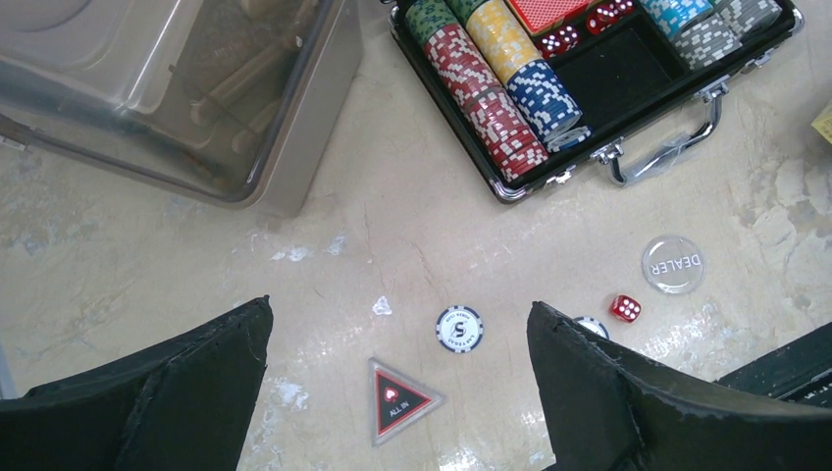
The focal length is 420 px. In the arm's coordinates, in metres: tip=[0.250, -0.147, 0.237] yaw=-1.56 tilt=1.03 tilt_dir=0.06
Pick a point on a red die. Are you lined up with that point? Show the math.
Red die: at (625, 308)
Going straight down, the gripper lands at: (433, 315)
Offset right in the image ≈ 0.159 m
Offset up in the image ≈ 0.004 m
Image right, in the arm's axes = (cos(yaw), sin(yaw)) = (cos(-1.56), sin(-1.56)) = (0.011, -1.000)
Image up, in the arm's axes = (-sin(yaw), cos(yaw)) = (1.000, 0.011)
Move = offset right * image right + offset up * image up = 0.159 * (0.011, -1.000) + 0.004 * (1.000, 0.011) = (0.006, -0.159) m
New position = tip + move = (0.250, -0.147) + (0.006, -0.159) = (0.256, -0.306) m
Length of the move = sqrt(0.006^2 + (-0.159)^2) = 0.159 m
Lined up (within 0.02 m)? 0.159 >= 0.02, so no
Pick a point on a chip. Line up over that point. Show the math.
Chip: at (459, 329)
Going straight down, the gripper lands at: (433, 315)
Offset right in the image ≈ 0.023 m
Offset up in the image ≈ -0.012 m
Image right, in the arm's axes = (cos(yaw), sin(yaw)) = (cos(-1.56), sin(-1.56)) = (0.011, -1.000)
Image up, in the arm's axes = (-sin(yaw), cos(yaw)) = (1.000, 0.011)
Move = offset right * image right + offset up * image up = 0.023 * (0.011, -1.000) + (-0.012) * (1.000, 0.011) = (-0.012, -0.023) m
New position = tip + move = (0.250, -0.147) + (-0.012, -0.023) = (0.238, -0.170) m
Length of the move = sqrt((-0.012)^2 + (-0.023)^2) = 0.026 m
Lined up to begin with (within 0.02 m)? 0.026 >= 0.02, so no
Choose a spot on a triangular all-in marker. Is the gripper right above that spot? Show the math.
Triangular all-in marker: at (397, 400)
Going straight down, the gripper lands at: (433, 315)
Offset right in the image ≈ -0.030 m
Offset up in the image ≈ -0.071 m
Image right, in the arm's axes = (cos(yaw), sin(yaw)) = (cos(-1.56), sin(-1.56)) = (0.011, -1.000)
Image up, in the arm's axes = (-sin(yaw), cos(yaw)) = (1.000, 0.011)
Move = offset right * image right + offset up * image up = -0.030 * (0.011, -1.000) + (-0.071) * (1.000, 0.011) = (-0.071, 0.029) m
New position = tip + move = (0.250, -0.147) + (-0.071, 0.029) = (0.179, -0.118) m
Length of the move = sqrt((-0.071)^2 + 0.029^2) = 0.077 m
Lined up (within 0.02 m)? 0.077 >= 0.02, so no
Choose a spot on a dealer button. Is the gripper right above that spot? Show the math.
Dealer button: at (673, 264)
Going straight down, the gripper lands at: (433, 315)
Offset right in the image ≈ 0.207 m
Offset up in the image ≈ 0.042 m
Image right, in the arm's axes = (cos(yaw), sin(yaw)) = (cos(-1.56), sin(-1.56)) = (0.011, -1.000)
Image up, in the arm's axes = (-sin(yaw), cos(yaw)) = (1.000, 0.011)
Move = offset right * image right + offset up * image up = 0.207 * (0.011, -1.000) + 0.042 * (1.000, 0.011) = (0.044, -0.207) m
New position = tip + move = (0.250, -0.147) + (0.044, -0.207) = (0.294, -0.354) m
Length of the move = sqrt(0.044^2 + (-0.207)^2) = 0.212 m
Lined up (within 0.02 m)? 0.212 >= 0.02, so no
